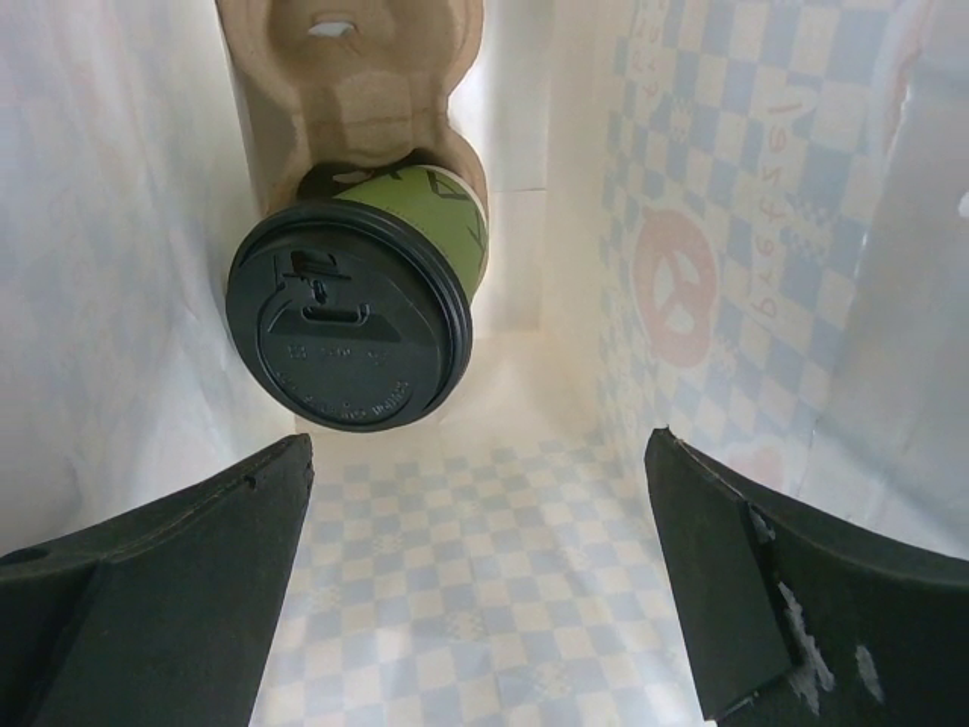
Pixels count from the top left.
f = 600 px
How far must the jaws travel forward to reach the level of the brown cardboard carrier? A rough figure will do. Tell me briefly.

16cm forward.

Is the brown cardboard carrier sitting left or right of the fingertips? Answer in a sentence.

The answer is left.

